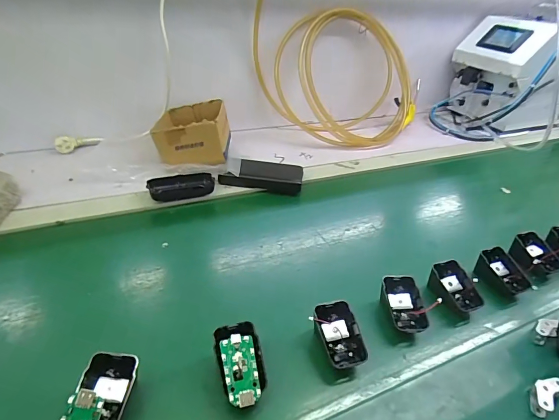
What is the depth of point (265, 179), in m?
0.65
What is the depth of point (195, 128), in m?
0.67
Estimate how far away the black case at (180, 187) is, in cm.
61.3
